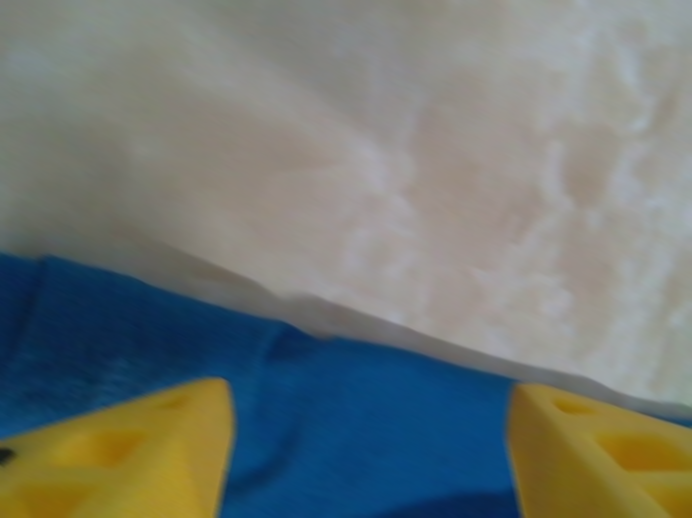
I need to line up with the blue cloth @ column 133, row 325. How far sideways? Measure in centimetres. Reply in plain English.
The TCP must translate sideways to align with the blue cloth @ column 133, row 325, by 5.1 centimeters to the left.
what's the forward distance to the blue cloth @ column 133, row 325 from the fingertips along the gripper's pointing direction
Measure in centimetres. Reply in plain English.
The approach-axis offset between the TCP and the blue cloth @ column 133, row 325 is 1.3 centimeters.
